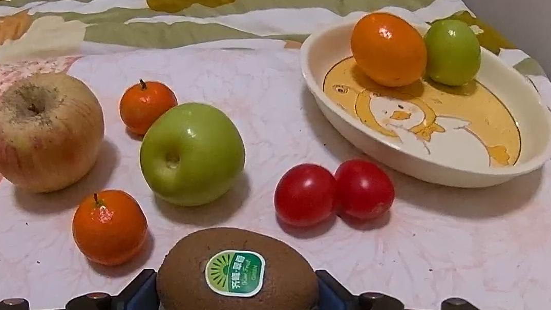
Question: To reach the small green fruit at [452, 50], which way would the green apple at [192, 153] need to slide across the image, right or left?
Answer: right

Question: The cream oval dish at [483, 173] is the destination. Which way should the big red-yellow apple at [44, 132] be pushed: left or right?
Answer: right

Question: Moving the big red-yellow apple at [44, 132] toward the brown kiwi: up or down, as seen in the picture?
Answer: down

Question: Starting at the cream oval dish at [483, 173] in the picture, would you move down or up to reach the brown kiwi?
Answer: down

Question: Horizontal position check: is the brown kiwi right or left of the cream oval dish at [483, 173] in the image?
Answer: left

